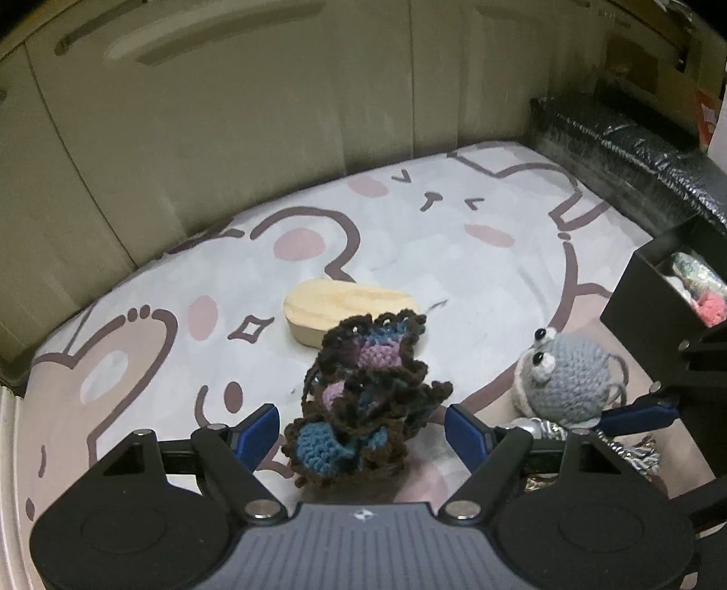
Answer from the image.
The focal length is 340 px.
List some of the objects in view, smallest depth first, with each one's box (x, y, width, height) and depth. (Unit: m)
brown blue crocheted toy: [282, 310, 171, 176], 0.134 m
gray crocheted toy: [513, 328, 115, 101], 0.139 m
wooden block: [284, 279, 135, 70], 0.220 m

